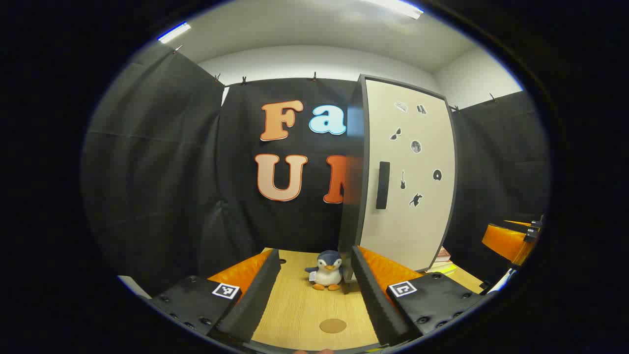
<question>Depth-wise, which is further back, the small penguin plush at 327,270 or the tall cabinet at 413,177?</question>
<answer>The small penguin plush.</answer>
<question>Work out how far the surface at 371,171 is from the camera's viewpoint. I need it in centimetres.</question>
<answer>~43.3 centimetres.</answer>
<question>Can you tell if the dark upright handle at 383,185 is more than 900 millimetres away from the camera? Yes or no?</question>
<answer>No.</answer>
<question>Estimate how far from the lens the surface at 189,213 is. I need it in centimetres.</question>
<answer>~67.6 centimetres.</answer>
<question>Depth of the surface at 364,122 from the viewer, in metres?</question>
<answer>~0.436 metres.</answer>
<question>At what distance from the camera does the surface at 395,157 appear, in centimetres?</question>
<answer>~42.1 centimetres.</answer>
